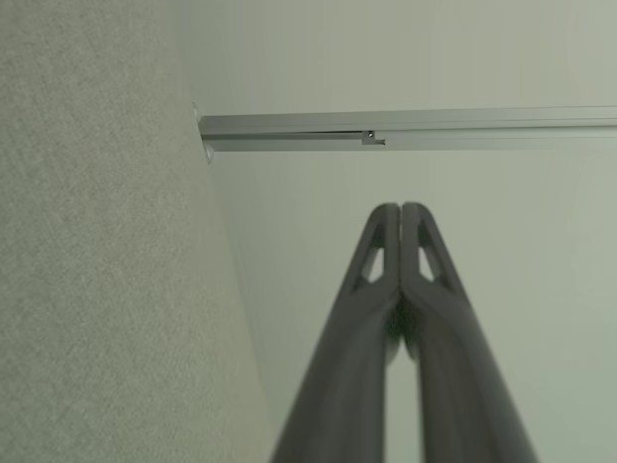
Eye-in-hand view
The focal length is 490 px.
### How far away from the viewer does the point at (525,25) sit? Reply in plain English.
The depth is 53.5 cm.

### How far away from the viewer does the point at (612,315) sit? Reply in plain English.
The depth is 71.4 cm.

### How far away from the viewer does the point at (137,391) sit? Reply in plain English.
The depth is 29.3 cm.

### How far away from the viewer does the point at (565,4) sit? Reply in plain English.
The depth is 51.3 cm.

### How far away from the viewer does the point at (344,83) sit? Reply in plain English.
The depth is 62.7 cm.

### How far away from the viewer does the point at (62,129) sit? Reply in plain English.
The depth is 23.8 cm.

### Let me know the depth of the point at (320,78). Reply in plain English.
The point at (320,78) sits about 63.2 cm away.

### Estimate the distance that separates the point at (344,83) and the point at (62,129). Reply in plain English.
~44.4 cm

